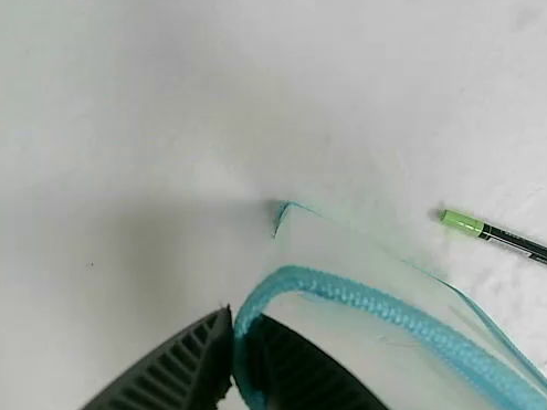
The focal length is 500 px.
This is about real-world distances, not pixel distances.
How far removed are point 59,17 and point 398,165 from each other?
237mm

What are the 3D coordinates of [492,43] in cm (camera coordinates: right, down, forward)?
(14.7, -10.8, 34.3)

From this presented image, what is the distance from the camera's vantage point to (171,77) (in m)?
0.320

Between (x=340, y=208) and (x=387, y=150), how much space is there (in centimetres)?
4.8

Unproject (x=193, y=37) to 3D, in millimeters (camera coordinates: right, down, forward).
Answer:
(-52, -109, 327)

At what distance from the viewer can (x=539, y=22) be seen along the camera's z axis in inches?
13.65

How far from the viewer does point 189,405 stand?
96 millimetres

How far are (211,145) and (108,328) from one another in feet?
0.416

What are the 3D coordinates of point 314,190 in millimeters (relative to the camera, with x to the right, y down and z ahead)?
(25, -9, 311)

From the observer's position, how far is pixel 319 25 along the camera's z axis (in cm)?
33.7

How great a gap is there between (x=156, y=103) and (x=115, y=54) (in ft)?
0.139

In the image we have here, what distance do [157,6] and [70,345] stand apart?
0.725 ft

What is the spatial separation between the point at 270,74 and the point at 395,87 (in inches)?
3.24

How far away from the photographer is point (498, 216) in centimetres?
31.6

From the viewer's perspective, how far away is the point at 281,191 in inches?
12.20

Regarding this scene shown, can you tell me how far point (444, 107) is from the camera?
0.332 meters

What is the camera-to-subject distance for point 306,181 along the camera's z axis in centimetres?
31.2

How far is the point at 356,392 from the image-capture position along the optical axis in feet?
0.328
